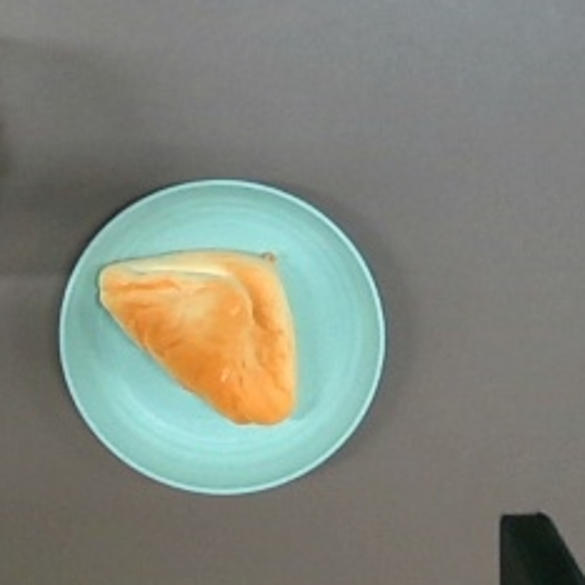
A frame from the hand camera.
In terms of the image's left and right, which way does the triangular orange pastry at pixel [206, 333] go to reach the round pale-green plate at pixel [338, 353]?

right

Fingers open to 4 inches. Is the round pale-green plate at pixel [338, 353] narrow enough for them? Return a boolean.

false

